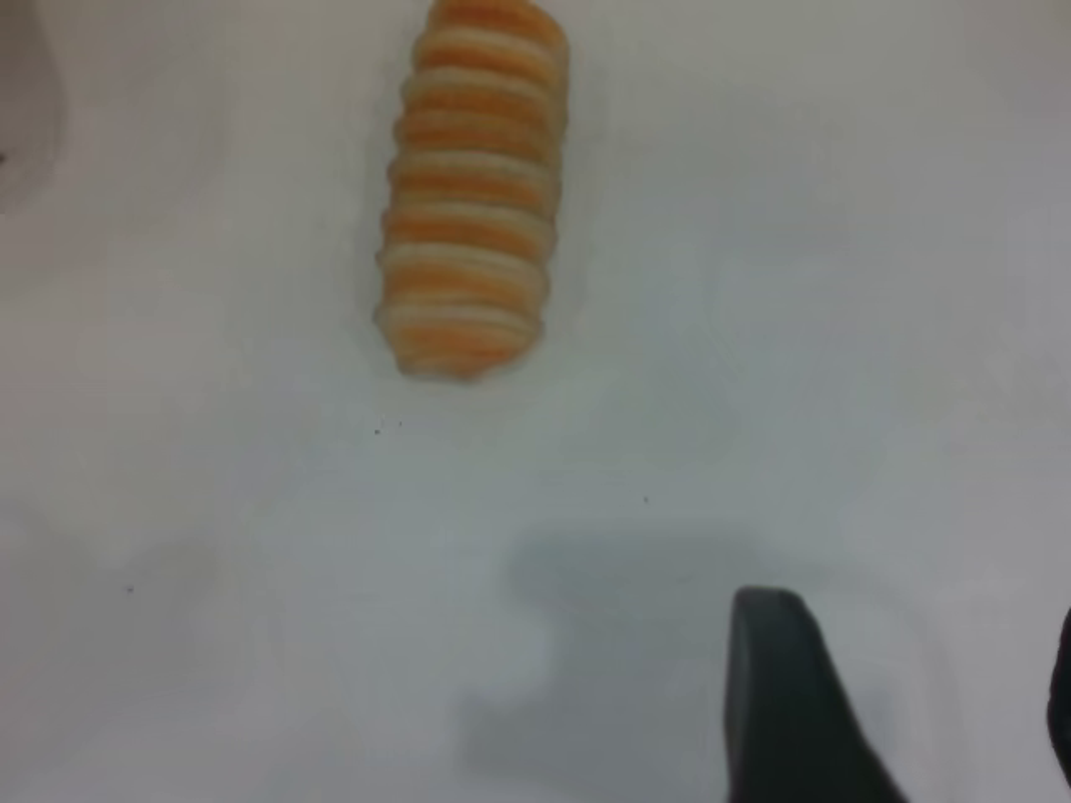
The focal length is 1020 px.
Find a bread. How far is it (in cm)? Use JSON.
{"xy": [471, 235], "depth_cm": 35.8}
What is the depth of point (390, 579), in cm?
37.7
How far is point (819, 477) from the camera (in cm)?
39.5
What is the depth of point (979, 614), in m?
0.39
